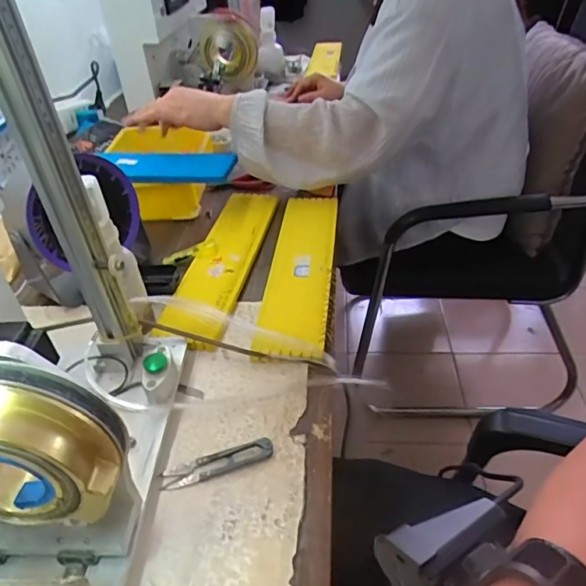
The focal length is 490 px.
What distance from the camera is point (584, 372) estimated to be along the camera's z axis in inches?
53.72

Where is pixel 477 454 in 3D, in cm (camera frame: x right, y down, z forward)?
(19.5, 17.1, 52.3)

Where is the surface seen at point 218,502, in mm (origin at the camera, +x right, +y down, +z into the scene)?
(-64, 180, 426)

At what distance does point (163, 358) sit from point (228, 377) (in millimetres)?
79

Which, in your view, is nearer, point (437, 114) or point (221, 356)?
point (221, 356)

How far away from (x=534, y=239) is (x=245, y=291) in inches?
27.37

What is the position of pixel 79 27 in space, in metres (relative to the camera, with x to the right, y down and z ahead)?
(-0.448, -0.558, 1.039)

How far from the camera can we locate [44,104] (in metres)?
0.375

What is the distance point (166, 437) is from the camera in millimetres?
465

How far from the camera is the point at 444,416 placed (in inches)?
49.15

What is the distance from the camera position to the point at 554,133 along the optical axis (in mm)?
909

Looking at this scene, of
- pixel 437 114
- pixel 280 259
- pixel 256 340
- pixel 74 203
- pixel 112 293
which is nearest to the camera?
pixel 74 203

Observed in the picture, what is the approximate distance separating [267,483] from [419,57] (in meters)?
0.582

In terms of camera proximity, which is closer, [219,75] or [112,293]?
[112,293]

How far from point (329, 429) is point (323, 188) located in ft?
1.405

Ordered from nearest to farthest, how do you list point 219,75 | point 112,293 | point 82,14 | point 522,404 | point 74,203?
point 74,203, point 112,293, point 219,75, point 82,14, point 522,404

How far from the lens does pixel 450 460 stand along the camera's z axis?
1.196 meters

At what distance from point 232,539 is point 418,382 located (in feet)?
3.478

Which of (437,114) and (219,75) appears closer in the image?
(437,114)

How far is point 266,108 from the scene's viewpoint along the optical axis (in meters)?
0.700

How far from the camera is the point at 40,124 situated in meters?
0.368

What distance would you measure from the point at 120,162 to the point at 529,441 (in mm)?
659

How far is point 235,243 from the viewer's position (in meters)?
0.692
